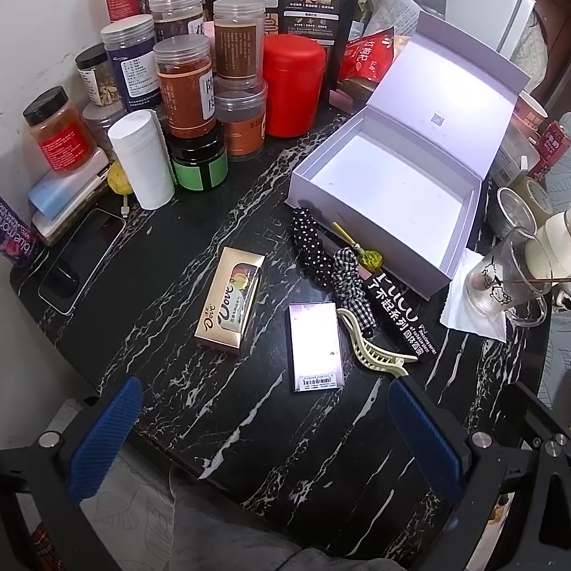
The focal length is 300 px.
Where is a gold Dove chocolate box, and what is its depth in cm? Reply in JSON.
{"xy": [230, 303], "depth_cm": 28.4}
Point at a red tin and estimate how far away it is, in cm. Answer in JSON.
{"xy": [293, 86], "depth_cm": 33.9}
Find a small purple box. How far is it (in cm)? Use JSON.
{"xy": [315, 347], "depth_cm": 29.3}
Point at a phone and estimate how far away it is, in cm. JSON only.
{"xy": [83, 259], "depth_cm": 33.5}
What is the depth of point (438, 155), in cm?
37.4
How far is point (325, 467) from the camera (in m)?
0.260
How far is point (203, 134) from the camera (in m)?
0.316
